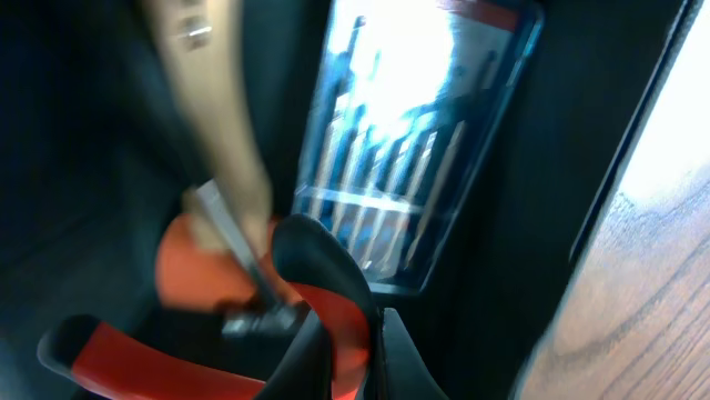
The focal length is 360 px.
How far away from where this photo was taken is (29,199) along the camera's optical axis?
131mm

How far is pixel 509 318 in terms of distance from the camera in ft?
0.422

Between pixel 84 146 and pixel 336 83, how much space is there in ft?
0.360

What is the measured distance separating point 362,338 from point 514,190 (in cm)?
8.6

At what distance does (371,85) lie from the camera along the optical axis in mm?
139

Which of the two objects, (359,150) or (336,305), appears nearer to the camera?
(336,305)

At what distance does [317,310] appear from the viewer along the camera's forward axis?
80 millimetres

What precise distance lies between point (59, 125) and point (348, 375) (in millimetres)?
146

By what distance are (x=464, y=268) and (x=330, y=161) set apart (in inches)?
3.18

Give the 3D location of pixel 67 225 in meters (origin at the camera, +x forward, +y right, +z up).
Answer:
(0.147, -0.119, -0.010)

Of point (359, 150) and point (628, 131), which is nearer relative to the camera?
point (628, 131)

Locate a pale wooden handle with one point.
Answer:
(227, 145)

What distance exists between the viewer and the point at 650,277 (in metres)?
0.184

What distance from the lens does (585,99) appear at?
101 millimetres

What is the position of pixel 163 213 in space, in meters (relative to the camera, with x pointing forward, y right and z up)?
(0.176, -0.095, -0.007)

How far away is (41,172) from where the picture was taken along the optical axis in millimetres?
135

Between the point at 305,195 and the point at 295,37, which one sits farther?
the point at 305,195

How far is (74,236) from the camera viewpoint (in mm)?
150
